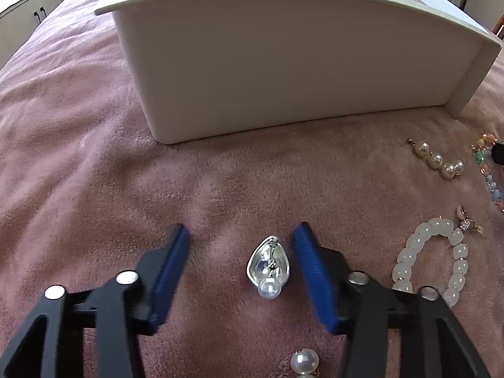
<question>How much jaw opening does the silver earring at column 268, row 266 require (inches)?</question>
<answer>0.7in</answer>
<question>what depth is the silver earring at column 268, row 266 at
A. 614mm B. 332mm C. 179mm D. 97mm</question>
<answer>D</answer>
